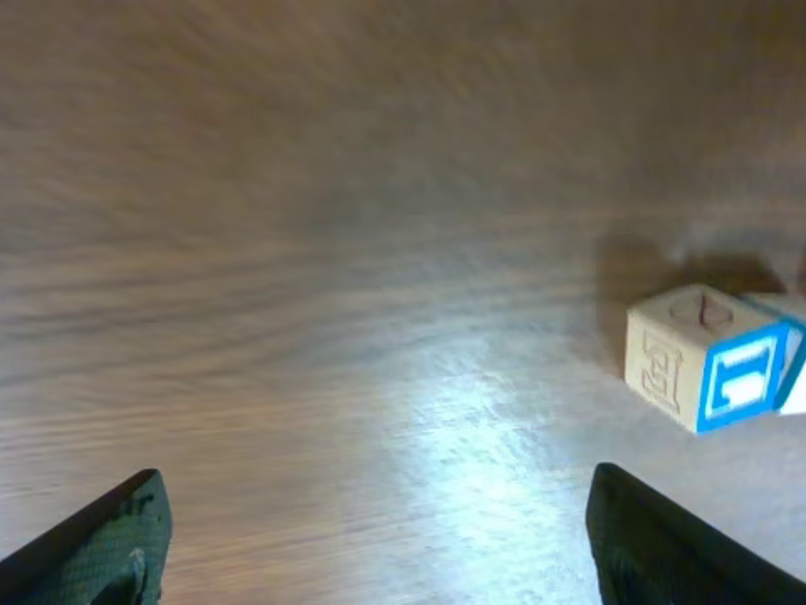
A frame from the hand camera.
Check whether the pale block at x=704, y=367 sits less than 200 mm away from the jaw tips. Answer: yep
